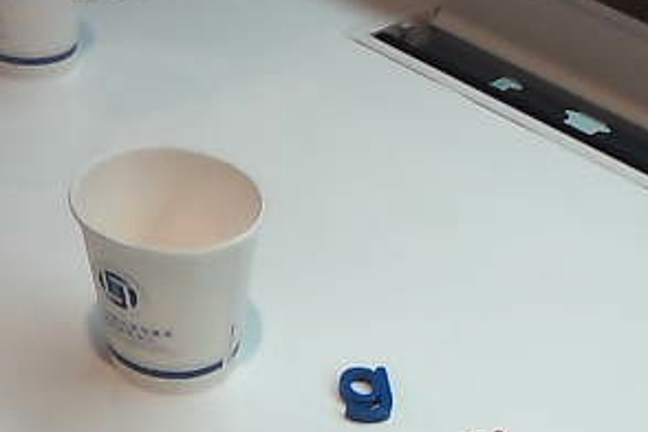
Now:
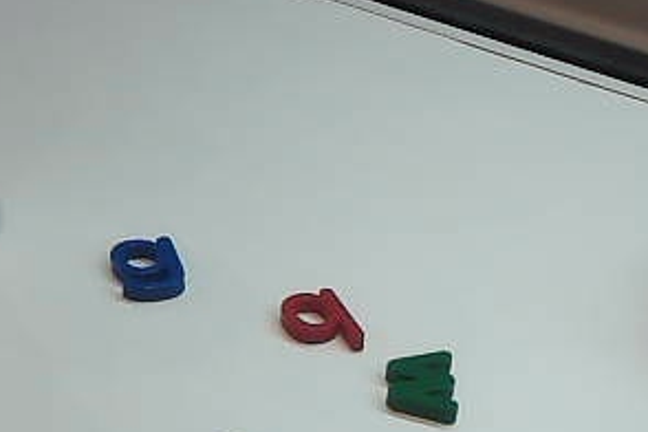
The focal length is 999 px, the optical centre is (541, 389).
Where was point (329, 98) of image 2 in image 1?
[526, 238]
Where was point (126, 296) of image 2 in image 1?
[347, 416]
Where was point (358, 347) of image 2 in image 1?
out of view
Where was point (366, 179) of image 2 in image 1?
[545, 325]
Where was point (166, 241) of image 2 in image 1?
[382, 371]
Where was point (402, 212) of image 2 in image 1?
[570, 361]
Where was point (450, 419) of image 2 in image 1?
out of view
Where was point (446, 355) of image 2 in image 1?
out of view
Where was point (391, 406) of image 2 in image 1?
out of view
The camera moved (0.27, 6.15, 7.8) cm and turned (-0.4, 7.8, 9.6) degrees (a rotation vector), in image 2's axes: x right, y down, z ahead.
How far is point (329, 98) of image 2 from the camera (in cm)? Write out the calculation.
In image 1: (526, 238)
Lens distortion: small
Corrected for the turn = (526, 238) rotated by (0.4, -7.8, -9.6) degrees = (363, 245)
Parallax in y = 245 − 98 = 147 px
Pixels from centre = 245 − 389 = -144 px
Depth = (focal length × move down − pixels from centre × move ahead) ÷ parallax = (999 × 6.15 − (-144) × 7.8) ÷ 147 = (6143.85 − (-1123.2)) ÷ 147 = 7267.05 ÷ 147 = 49.4 cm
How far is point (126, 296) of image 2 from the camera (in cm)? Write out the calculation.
In image 1: (347, 416)
Lens distortion: small
Corrected for the turn = (347, 416) rotated by (0.4, -7.8, -9.6) degrees = (209, 455)
Parallax in y = 455 − 296 = 159 px
Pixels from centre = 455 − 389 = 66 px
Depth = (focal length × move down − pixels from centre × move ahead) ÷ parallax = (999 × 6.15 − 66 × 7.8) ÷ 159 = (6143.85 − 514.8) ÷ 159 = 5629.05 ÷ 159 = 35.4 cm
